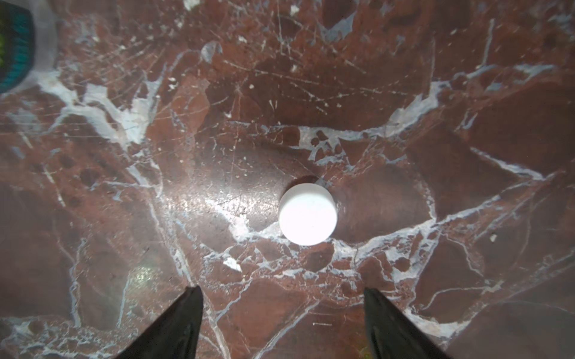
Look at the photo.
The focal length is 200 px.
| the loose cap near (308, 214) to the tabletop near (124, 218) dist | 5 inches |
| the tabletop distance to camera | 6 inches |
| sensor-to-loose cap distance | 5 inches |
